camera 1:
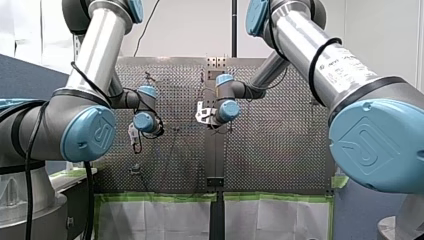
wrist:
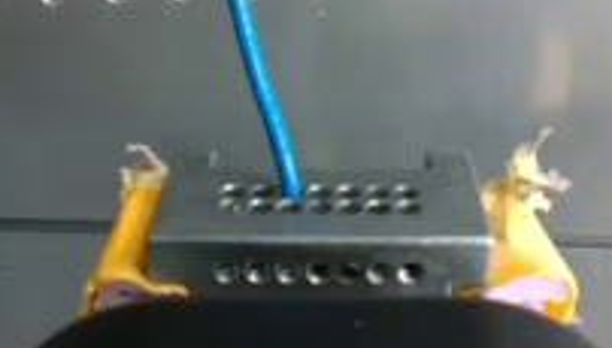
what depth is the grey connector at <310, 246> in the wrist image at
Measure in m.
About 0.111 m.
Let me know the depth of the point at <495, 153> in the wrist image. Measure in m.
0.239 m, roughly.
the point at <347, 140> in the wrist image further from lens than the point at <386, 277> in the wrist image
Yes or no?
Yes
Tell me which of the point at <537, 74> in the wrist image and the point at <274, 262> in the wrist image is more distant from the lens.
It's the point at <537, 74> in the wrist image.
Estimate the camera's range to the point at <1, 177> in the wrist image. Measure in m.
The camera is 0.280 m from the point at <1, 177> in the wrist image.
